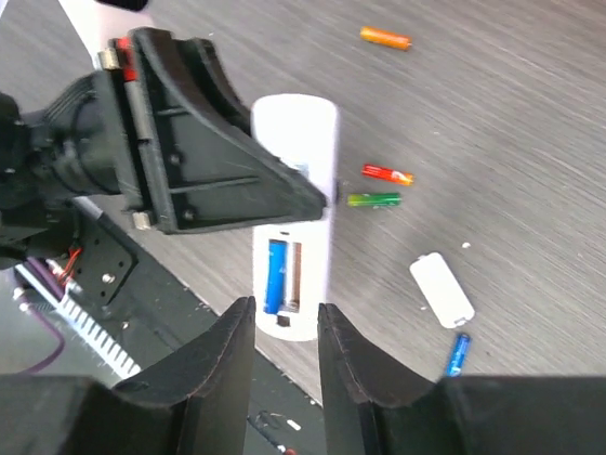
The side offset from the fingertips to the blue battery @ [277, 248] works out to 0.6cm left.
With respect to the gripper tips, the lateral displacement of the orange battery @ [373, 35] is 6.9cm right.
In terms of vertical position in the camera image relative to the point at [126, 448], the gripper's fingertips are further up.
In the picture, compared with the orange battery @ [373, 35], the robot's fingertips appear lower.
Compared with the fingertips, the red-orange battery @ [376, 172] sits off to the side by 7.2cm right.
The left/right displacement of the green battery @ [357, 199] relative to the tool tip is 5.7cm right.
